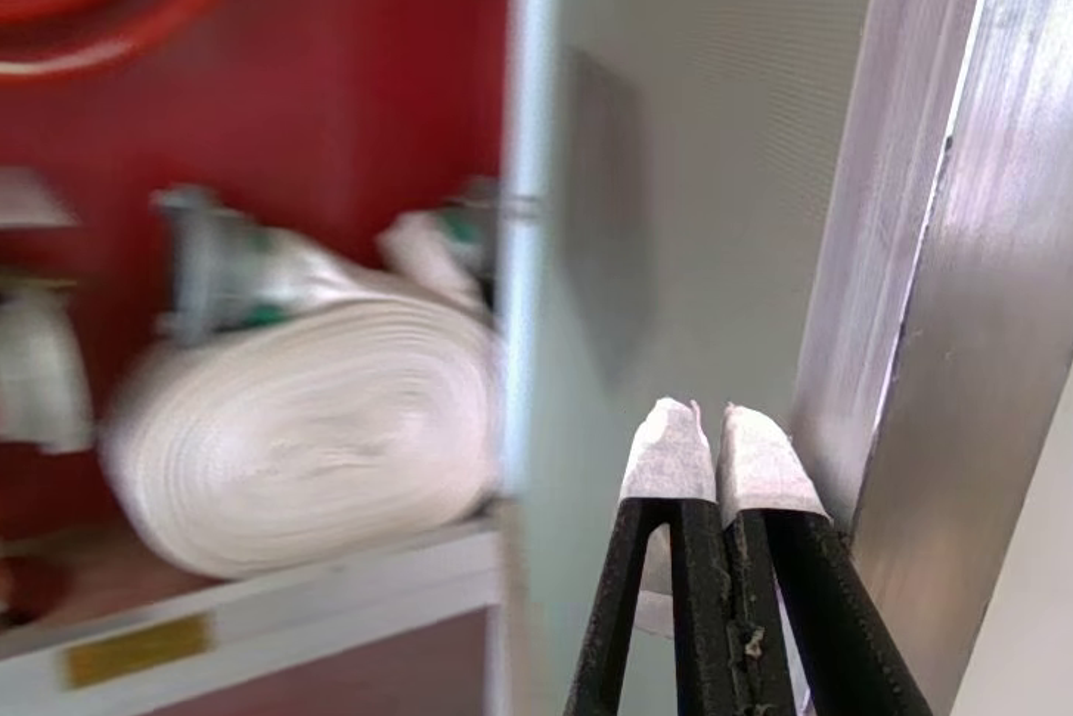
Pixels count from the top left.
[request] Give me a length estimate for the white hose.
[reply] That's around 276 mm.
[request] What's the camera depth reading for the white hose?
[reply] I'd say 686 mm.
